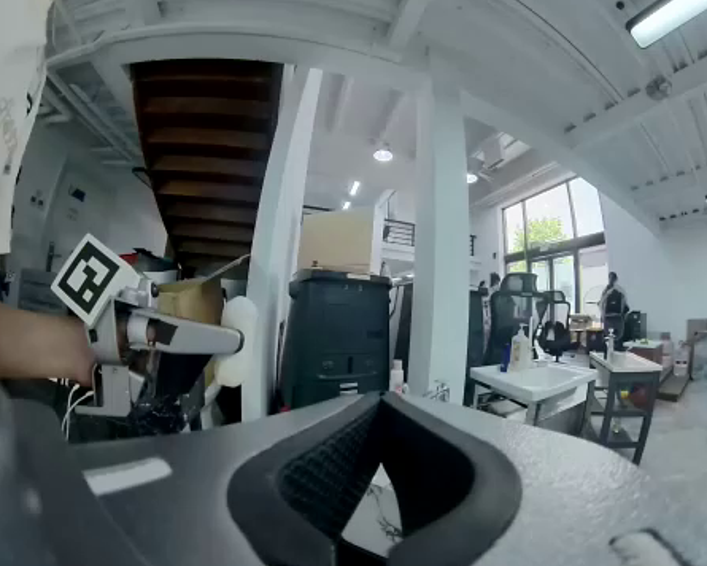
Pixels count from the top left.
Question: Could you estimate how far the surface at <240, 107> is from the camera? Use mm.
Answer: Looks like 1612 millimetres.

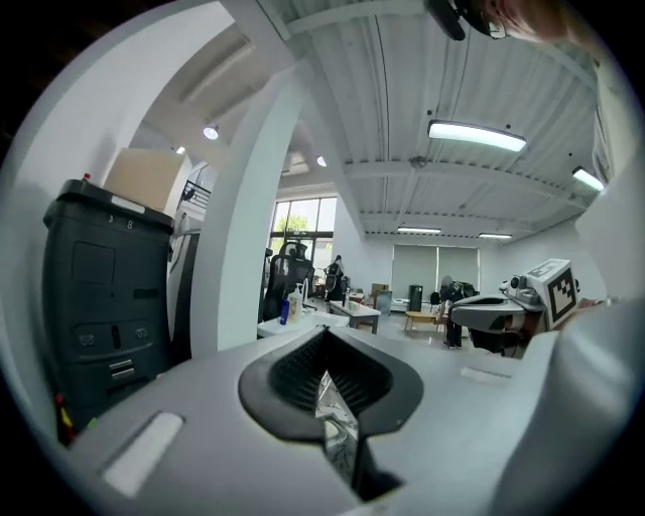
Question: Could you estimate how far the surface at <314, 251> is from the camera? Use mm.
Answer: Looks like 6339 millimetres.

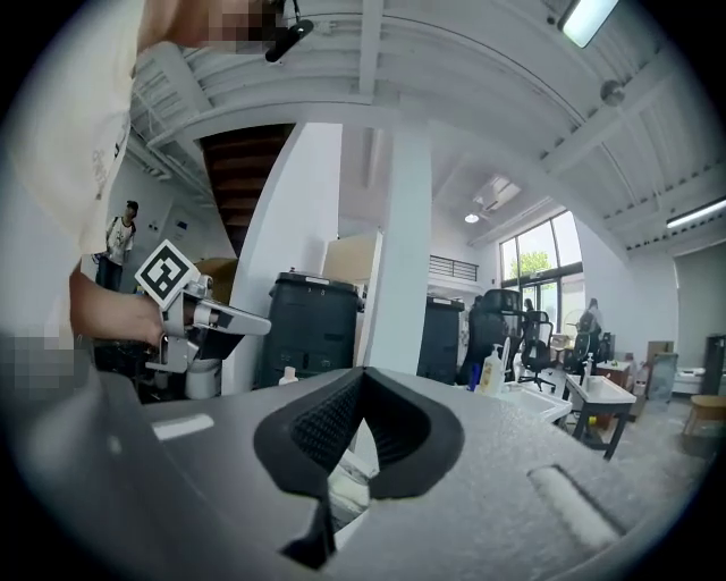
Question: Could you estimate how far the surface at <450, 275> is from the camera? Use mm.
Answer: Looks like 6268 millimetres.

